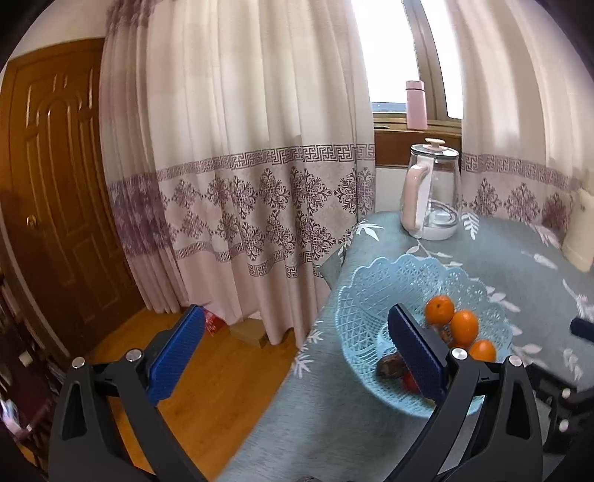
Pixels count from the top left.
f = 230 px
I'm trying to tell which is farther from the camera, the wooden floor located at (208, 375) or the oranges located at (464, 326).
wooden floor

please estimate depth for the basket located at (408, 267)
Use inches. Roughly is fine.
11

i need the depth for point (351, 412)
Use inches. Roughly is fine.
7

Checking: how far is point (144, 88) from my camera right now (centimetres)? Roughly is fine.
81

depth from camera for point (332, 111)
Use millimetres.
554

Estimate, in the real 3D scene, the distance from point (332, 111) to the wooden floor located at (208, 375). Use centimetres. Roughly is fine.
121

